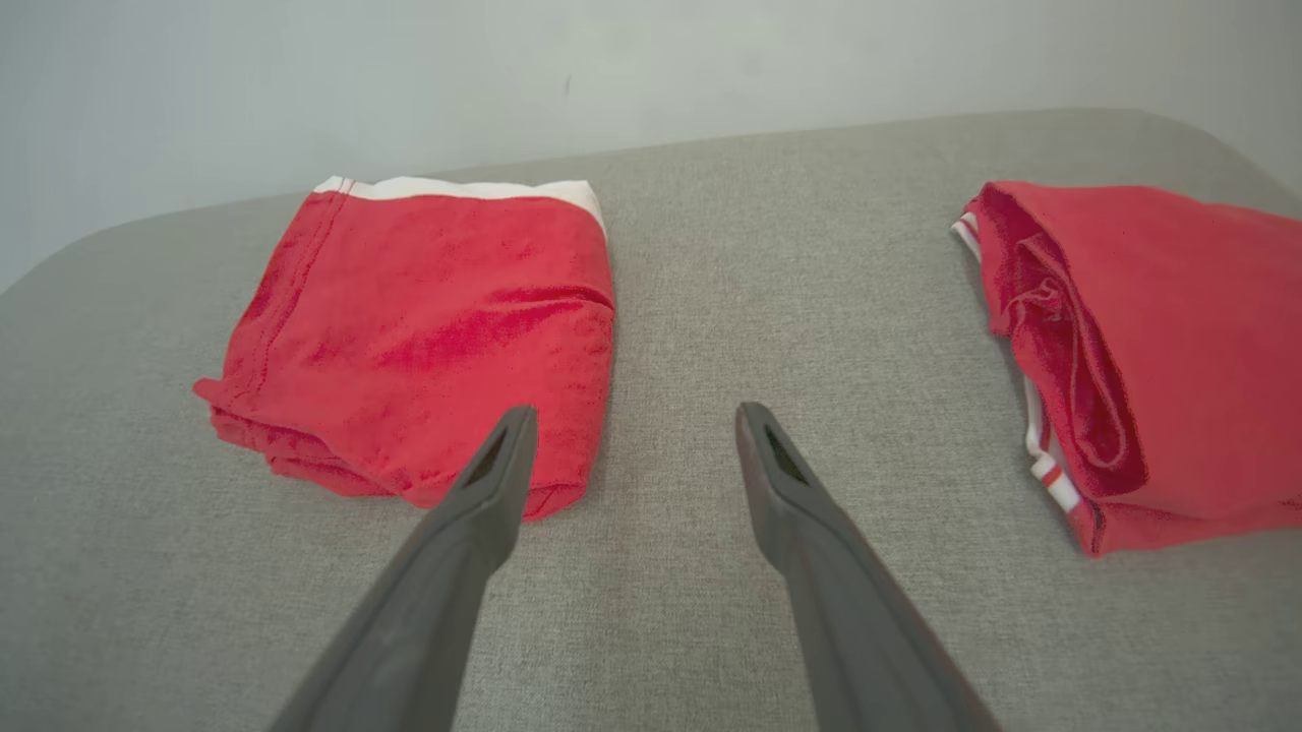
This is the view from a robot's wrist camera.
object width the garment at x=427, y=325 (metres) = 0.161
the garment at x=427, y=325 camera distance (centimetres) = 20.9
